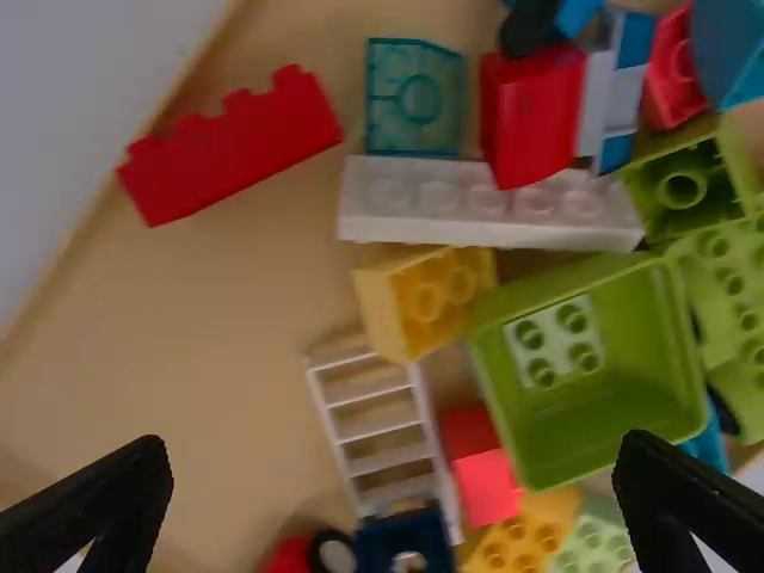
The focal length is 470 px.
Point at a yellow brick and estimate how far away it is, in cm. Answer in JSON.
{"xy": [417, 303], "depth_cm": 15.1}
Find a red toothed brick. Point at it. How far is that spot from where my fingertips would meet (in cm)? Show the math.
Where the fingertips would meet: at (394, 460), depth ~ 9.5 cm
Red toothed brick: at (233, 149), depth ~ 13.4 cm
Forward = object depth - fingertip depth = 13.4 - 9.5 = 3.9 cm
Right of the fingertips ~ -4.7 cm
Down from the fingertips ~ -7.5 cm
Straight-line distance = sqrt(forward**2 + right**2 + down**2) = sqrt(3.9**2 + (-4.7)**2 + (-7.5)**2) = 9.7 cm
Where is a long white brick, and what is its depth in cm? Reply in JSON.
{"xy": [490, 205], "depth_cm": 14.8}
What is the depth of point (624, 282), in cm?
15.0
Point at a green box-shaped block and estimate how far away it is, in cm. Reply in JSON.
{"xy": [596, 369], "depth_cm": 16.7}
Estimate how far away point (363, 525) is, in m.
0.176
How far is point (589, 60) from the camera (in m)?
0.133
